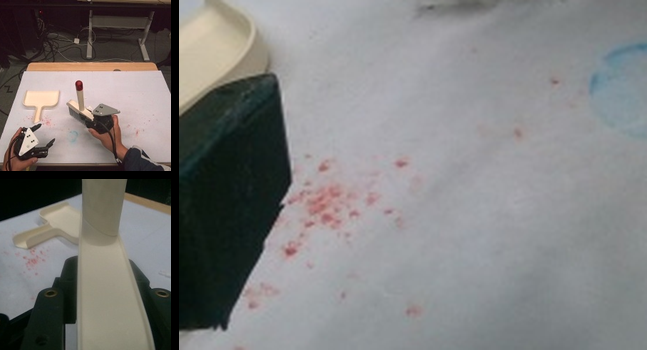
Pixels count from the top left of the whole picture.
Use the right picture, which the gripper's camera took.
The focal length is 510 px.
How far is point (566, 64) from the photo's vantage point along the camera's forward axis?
201mm

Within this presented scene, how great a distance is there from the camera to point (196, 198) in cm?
7.7

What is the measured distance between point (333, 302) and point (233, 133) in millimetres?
95

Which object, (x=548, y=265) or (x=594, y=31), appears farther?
(x=594, y=31)

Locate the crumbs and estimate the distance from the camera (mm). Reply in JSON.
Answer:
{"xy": [331, 200], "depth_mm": 195}

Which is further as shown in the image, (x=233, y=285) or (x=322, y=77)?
(x=322, y=77)

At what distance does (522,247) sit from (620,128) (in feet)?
0.189

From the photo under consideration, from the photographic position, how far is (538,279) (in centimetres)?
15.4

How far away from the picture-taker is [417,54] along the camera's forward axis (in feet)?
0.756

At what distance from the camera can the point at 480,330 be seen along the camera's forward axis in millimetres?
150

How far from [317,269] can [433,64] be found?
0.103 meters

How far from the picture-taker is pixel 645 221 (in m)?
0.154

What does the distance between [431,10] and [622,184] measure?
0.134 metres

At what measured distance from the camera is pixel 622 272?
148mm

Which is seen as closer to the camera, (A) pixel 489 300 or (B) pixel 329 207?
(A) pixel 489 300

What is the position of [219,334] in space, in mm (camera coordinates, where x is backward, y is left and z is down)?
(-175, 63, 52)

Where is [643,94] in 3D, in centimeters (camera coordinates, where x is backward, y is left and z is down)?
(-18.2, -8.7, -3.0)

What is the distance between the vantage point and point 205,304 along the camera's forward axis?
82mm
